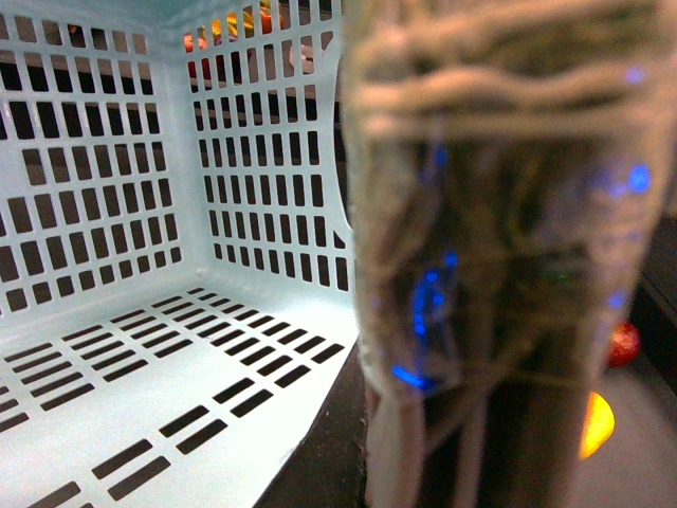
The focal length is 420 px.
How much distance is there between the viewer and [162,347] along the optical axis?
0.288 meters

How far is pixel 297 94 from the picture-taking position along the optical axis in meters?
0.288

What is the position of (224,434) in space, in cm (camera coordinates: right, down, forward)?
(-5.9, 9.1, 21.9)

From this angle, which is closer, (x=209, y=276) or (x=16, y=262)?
(x=16, y=262)

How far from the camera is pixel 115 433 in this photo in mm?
220

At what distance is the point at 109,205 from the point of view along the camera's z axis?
12.33 inches

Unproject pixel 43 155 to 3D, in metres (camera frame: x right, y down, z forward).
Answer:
(-0.193, -0.068, 0.274)

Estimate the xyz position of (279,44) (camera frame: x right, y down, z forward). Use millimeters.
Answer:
(-39, -144, 283)

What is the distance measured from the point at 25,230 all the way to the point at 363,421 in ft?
0.974

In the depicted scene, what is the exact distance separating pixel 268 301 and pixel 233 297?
0.101 ft

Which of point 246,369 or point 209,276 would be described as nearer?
point 246,369

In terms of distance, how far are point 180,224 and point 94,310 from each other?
0.094 m

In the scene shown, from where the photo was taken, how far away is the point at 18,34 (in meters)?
0.254

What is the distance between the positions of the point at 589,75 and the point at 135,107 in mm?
320

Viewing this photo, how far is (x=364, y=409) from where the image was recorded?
7.7cm

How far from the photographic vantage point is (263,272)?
1.131 ft

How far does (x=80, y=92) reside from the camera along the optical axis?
286 mm

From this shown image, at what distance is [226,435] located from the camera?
219 mm

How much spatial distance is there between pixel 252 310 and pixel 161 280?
87 mm

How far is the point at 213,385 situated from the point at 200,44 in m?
0.242
